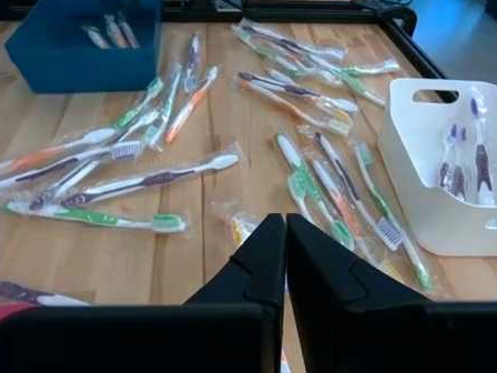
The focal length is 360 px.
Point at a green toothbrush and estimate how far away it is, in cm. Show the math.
Position in the image: (164, 223)
Edge pixels: (5, 210), (185, 225)
Size in the image = √((185 − 5)² + (225 − 210)²) = 181 px
Actual size ≈ 17.5 cm
Distance from the camera = focal length × actual size / size in the image = 360 × 17.5 / 181 = 34.8 cm
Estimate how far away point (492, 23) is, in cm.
296.4
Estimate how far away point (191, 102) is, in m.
0.48
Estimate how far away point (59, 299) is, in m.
0.28
